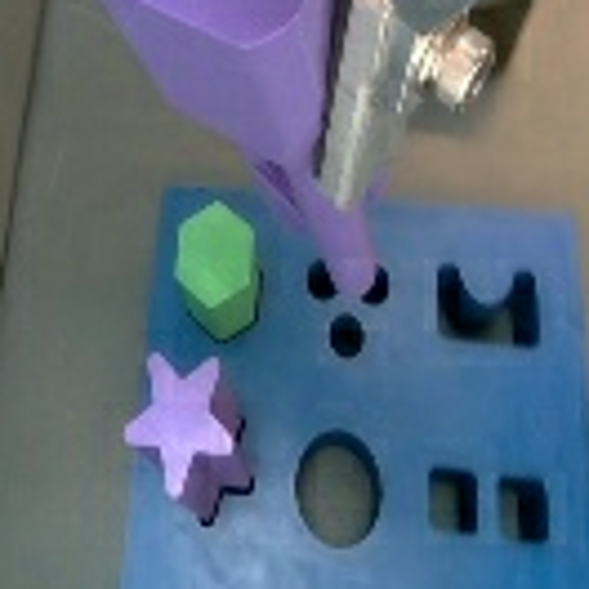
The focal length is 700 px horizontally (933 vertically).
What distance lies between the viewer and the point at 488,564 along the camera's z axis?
0.36m

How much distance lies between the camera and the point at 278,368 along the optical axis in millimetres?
382

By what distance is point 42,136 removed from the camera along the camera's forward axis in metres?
0.47

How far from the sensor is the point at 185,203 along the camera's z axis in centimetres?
40.2

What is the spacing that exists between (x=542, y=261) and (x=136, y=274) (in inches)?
9.38

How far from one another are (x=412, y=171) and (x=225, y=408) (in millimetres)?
206

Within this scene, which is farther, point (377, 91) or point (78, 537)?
point (78, 537)

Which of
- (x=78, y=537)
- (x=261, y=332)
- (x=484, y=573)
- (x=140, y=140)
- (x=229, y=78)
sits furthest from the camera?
(x=140, y=140)

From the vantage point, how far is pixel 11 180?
1.473ft

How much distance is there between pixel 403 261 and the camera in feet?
1.29

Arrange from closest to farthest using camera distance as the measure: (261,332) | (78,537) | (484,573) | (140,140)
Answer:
(484,573), (261,332), (78,537), (140,140)

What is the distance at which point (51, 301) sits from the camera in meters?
0.44

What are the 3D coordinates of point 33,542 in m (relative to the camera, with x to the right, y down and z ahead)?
(-0.155, 0.110, 0.410)

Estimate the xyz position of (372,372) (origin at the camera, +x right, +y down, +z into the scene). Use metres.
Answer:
(0.040, 0.030, 0.381)

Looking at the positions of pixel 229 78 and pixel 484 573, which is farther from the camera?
pixel 484 573

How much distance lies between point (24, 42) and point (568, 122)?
0.37m

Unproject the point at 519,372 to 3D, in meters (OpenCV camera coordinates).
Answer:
(0.114, 0.029, 0.381)

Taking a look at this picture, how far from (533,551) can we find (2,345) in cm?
31.5

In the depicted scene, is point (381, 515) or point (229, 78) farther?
point (381, 515)

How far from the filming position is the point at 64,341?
1.427 ft

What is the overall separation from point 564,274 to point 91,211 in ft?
0.94

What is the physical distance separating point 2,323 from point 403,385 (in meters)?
0.25

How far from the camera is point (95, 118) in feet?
1.54
